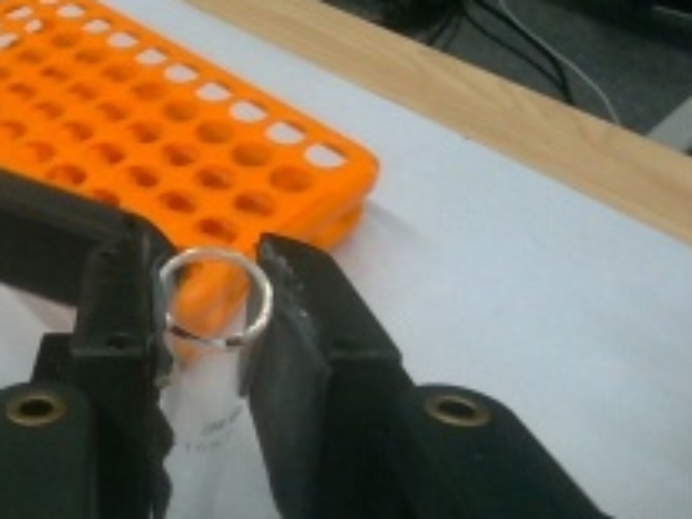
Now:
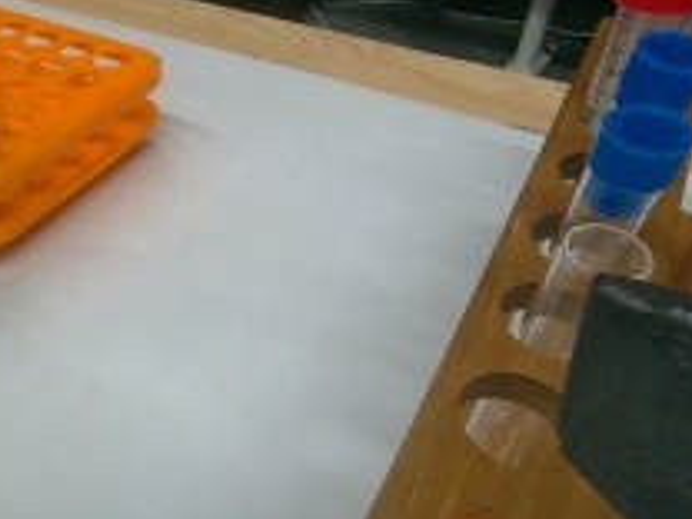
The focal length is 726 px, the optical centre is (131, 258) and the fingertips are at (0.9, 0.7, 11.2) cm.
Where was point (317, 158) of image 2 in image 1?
[533, 290]
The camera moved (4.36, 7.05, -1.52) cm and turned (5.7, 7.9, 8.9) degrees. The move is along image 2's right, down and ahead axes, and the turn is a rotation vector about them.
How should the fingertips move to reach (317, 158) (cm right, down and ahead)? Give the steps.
Same point in image 1: (533, 290)
Lens distortion: small
With the camera's turn undone = (533, 290) rotated by (-5.7, -7.9, -8.9) degrees = (418, 307)
Shift in y = 307 - 158 = 149 px
Pixels from centre = 307 - 258 = 49 px
Depth = (focal length * move down - pixels from centre * move ahead) / shift = (726 * 7.05 - 49 * (-1.52)) / 149 = (5118.3 - (-74.48)) / 149 = 5192.78 / 149 = 34.9 cm
Right of the camera = (x - centre x) * depth / focal length = (317 - 131) * 34.9 / 726 = 8.9 cm
Down from the camera = (y - centre y) * depth / focal length = (158 - 258) * 34.9 / 726 = -4.8 cm
Offset = (right, down, depth) - fingertips = (8.9, -4.8, 34.9) - (0.9, 0.7, 11.2) = (8.0, -5.5, 23.7) cm
Between the fingers? no
